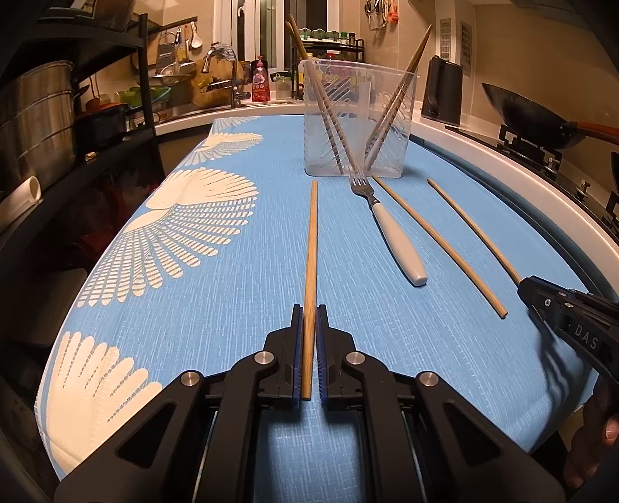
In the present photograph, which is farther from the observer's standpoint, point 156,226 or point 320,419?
point 156,226

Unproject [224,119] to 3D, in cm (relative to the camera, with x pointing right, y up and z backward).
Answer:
(-25.6, 39.9, -60.7)

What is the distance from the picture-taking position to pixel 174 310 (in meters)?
0.131

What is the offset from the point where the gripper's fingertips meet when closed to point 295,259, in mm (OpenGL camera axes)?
(-10, 29, -42)

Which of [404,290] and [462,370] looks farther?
[404,290]

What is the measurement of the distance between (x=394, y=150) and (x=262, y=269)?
250 millimetres

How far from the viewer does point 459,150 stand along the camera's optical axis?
385 millimetres

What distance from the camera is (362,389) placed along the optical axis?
67 millimetres

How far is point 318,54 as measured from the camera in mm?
984

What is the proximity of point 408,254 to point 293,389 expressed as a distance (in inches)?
4.94

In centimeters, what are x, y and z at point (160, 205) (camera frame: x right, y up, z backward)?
(-17.7, 5.5, -23.9)

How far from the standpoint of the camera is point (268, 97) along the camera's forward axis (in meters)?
1.115

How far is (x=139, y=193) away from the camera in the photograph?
2.459ft

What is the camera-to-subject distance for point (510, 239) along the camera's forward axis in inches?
7.75

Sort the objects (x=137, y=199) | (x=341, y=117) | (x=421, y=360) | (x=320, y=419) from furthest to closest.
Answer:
1. (x=137, y=199)
2. (x=341, y=117)
3. (x=421, y=360)
4. (x=320, y=419)

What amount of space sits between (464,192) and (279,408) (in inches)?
13.58

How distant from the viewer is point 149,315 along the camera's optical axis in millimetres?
125

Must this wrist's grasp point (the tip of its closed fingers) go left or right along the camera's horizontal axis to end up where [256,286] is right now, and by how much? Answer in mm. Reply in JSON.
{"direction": "left", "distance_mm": 35}

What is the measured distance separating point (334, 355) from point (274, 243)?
118 millimetres

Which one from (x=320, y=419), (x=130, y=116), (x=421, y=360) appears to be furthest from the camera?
(x=130, y=116)

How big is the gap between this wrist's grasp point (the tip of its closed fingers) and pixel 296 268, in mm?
43

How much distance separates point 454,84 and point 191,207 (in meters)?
0.871

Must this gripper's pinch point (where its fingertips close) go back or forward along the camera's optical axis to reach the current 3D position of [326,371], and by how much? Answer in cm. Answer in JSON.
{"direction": "back", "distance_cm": 5.2}

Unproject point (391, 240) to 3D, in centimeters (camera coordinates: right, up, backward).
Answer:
(6.3, 0.9, -17.6)

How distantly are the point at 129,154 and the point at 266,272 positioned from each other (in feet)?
2.351

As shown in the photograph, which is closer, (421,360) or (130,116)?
(421,360)

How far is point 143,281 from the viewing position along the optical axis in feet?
0.482
